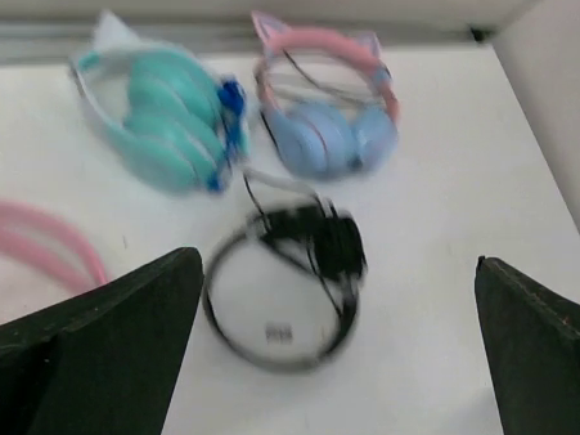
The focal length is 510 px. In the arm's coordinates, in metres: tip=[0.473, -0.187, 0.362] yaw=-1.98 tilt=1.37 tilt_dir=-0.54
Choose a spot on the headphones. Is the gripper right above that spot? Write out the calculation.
Headphones: at (320, 144)
Where the gripper would land: (130, 381)
Error right in the picture ≈ 0.128 m
Error up in the picture ≈ 0.231 m
Picture right, in the arm's axes = (cos(yaw), sin(yaw)) = (cos(-1.98), sin(-1.98)) = (-0.398, -0.917)
Picture up, in the arm's axes = (-sin(yaw), cos(yaw)) = (0.917, -0.398)
Move = error right × picture right + error up × picture up = 0.128 × (-0.398, -0.917) + 0.231 × (0.917, -0.398) = (0.161, -0.209) m
Target = tip + move = (0.473, -0.187) + (0.161, -0.209) = (0.634, -0.396) m
Distance to move = √(0.161² + (-0.209)²) = 0.264 m
Lined up (within 0.02 m)? 0.264 ≥ 0.02, so no
